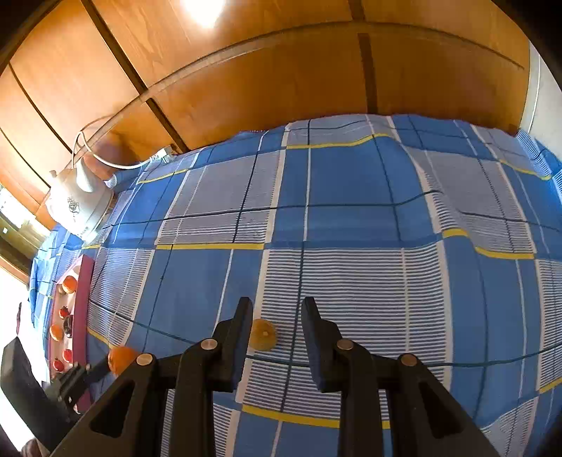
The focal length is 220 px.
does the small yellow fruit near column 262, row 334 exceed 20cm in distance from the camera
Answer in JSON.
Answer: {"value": false}
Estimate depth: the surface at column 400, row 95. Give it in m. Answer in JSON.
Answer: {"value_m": 0.250}
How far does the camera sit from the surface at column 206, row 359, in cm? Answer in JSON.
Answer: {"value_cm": 6.7}
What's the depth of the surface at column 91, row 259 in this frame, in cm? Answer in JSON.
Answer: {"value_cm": 31.5}
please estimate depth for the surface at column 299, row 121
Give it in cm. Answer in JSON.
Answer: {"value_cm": 32.1}
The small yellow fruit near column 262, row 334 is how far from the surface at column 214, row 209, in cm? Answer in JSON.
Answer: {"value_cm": 17.8}
